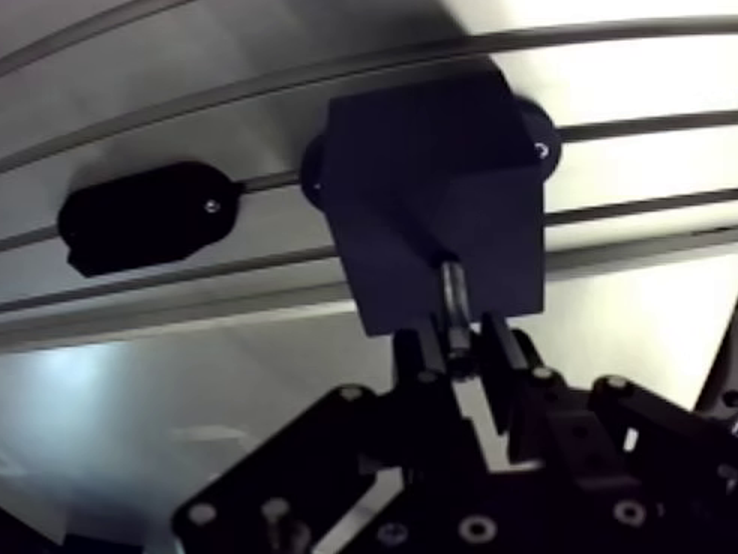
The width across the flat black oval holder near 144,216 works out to 5 centimeters.
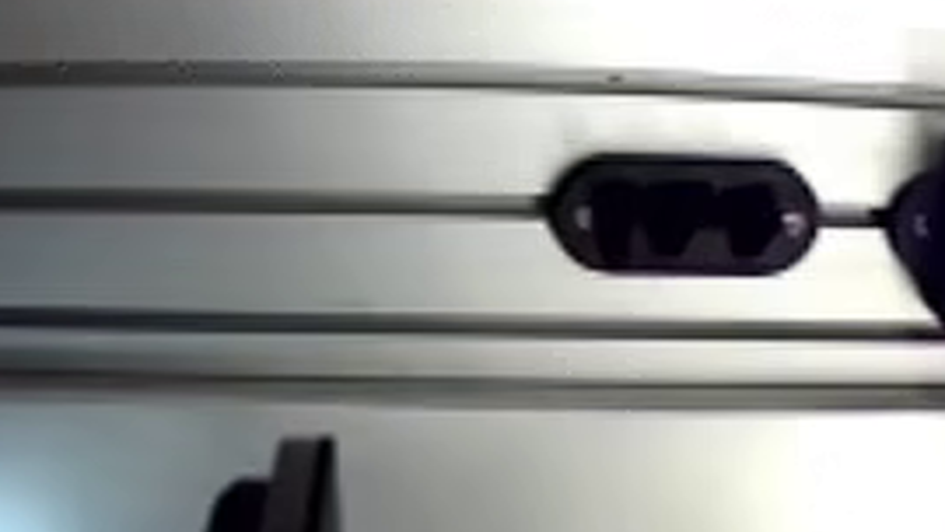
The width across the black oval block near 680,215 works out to 5 centimeters.
